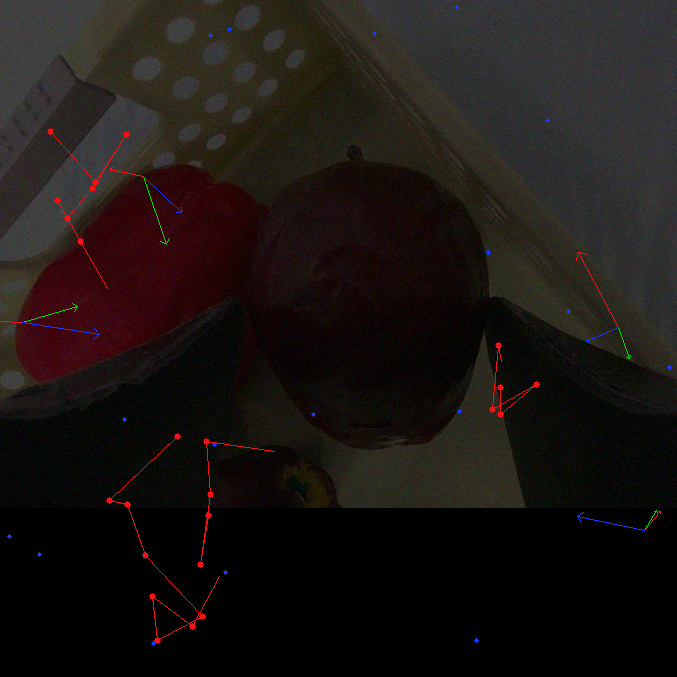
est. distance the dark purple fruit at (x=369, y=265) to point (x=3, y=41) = 10 in
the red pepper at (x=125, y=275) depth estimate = 6 in
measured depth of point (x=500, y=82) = 7 in
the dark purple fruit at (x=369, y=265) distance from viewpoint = 4 in
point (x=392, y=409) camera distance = 5 in
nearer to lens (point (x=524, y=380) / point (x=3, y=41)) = point (x=524, y=380)
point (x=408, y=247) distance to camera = 4 in
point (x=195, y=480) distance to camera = 4 in
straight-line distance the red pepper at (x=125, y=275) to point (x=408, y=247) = 4 in
